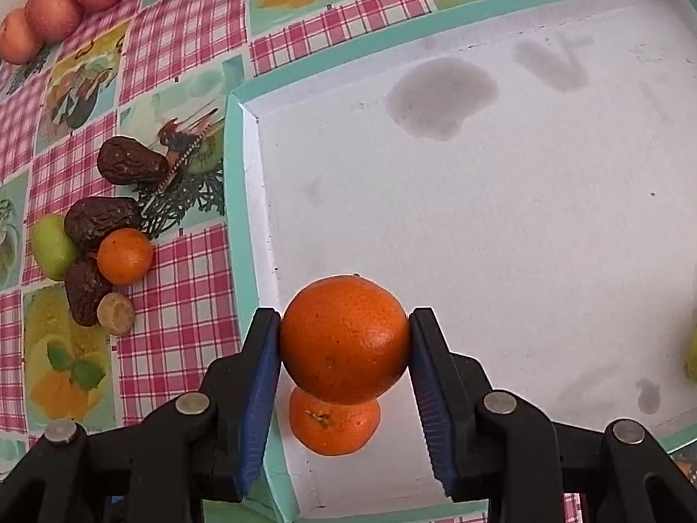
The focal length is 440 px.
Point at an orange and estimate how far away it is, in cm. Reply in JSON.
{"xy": [343, 344], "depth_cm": 10.1}
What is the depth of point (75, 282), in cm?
23.7
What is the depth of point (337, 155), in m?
0.235
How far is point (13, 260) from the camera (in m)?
0.311
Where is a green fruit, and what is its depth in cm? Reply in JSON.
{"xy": [52, 251], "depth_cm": 25.1}
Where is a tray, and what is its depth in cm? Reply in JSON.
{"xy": [606, 172], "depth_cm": 18.5}
